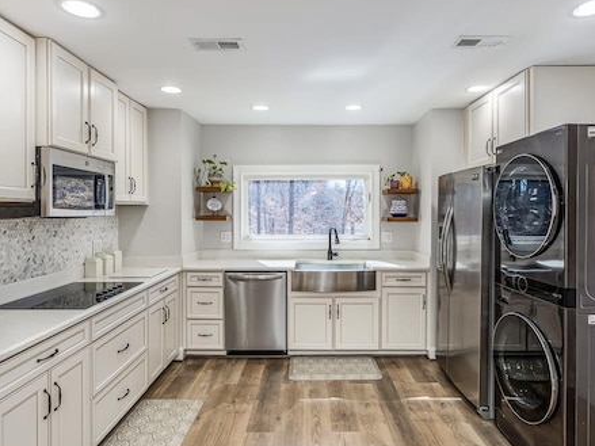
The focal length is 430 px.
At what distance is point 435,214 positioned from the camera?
407 centimetres

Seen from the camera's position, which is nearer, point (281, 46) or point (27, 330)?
point (27, 330)

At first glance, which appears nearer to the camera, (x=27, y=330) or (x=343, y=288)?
(x=27, y=330)

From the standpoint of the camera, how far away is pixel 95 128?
299cm

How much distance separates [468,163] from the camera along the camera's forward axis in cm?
401

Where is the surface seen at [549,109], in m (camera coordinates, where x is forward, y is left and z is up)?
(2.87, -1.69, 0.76)

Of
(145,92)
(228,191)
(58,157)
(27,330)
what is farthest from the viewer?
(228,191)

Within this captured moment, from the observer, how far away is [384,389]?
11.2 ft

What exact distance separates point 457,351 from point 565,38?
2274mm

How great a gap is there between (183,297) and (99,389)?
165 cm

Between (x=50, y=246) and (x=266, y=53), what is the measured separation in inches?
79.3

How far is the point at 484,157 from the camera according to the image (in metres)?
3.63

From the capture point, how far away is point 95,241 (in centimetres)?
371

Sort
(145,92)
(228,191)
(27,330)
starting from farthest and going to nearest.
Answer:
(228,191) → (145,92) → (27,330)

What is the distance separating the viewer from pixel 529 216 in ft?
7.64

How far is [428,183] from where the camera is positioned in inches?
164

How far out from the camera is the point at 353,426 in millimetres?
2841

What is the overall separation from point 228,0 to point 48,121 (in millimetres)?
1249

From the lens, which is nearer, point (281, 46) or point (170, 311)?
point (281, 46)

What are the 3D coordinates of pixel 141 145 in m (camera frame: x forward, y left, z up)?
(3.92, 1.41, 0.70)

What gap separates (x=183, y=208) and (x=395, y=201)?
2191 millimetres

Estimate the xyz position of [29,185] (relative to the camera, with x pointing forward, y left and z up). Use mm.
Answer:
(2351, 1453, 205)

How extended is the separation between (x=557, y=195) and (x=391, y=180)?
8.18 feet
